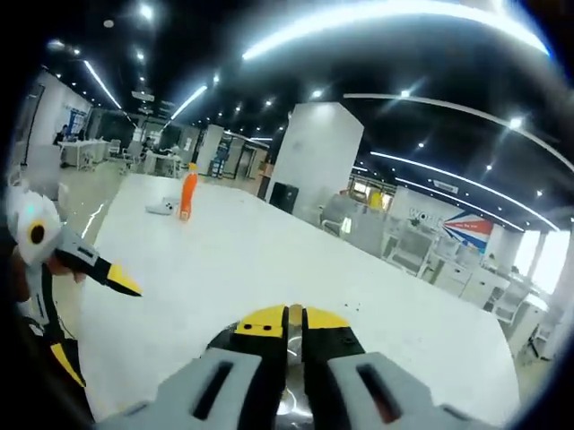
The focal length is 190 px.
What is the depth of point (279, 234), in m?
0.901
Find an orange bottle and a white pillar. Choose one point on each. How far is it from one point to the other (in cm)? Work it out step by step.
Orange bottle: pixel (190, 183), depth ~ 63.6 cm
White pillar: pixel (319, 147), depth ~ 289.7 cm
Difference across the image ~ 126.2 cm
Depth difference = 289.7 - 63.6 = 226.1 cm
Total distance = sqrt(difference across the image**2 + depth difference**2) = sqrt(126.2**2 + 226.1**2) = 258.9 cm
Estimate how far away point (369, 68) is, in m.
1.841
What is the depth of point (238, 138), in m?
6.124
